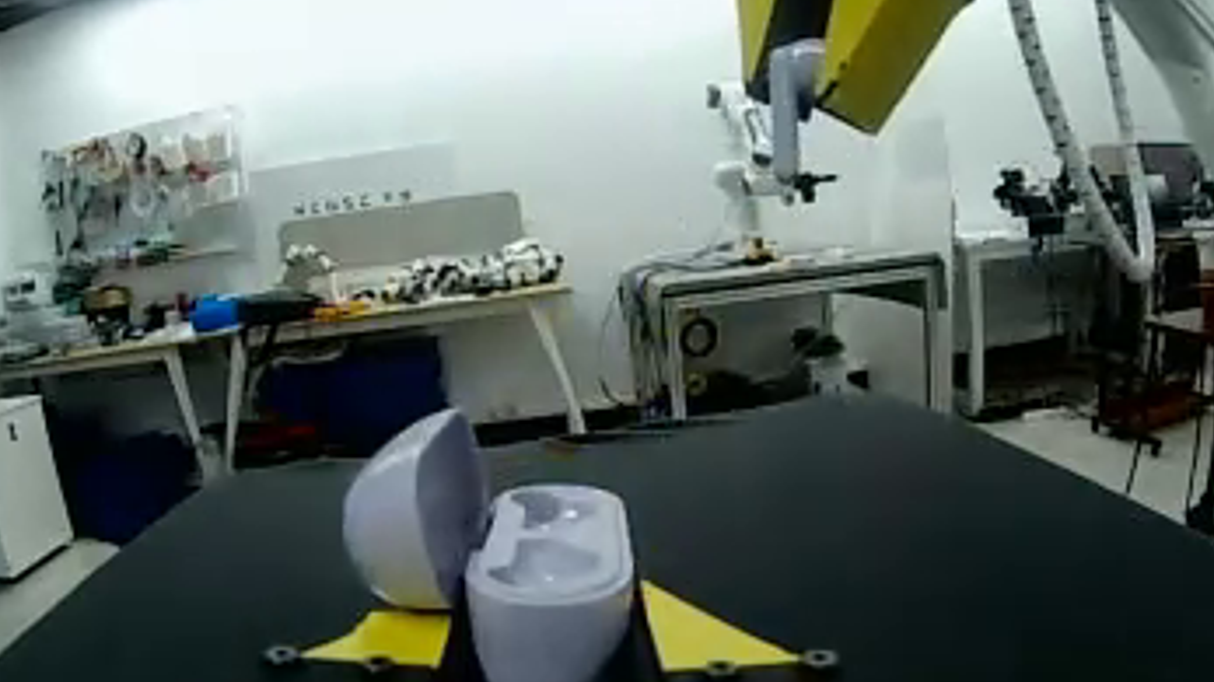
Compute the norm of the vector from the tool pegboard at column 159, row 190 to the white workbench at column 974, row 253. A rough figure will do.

~352 cm

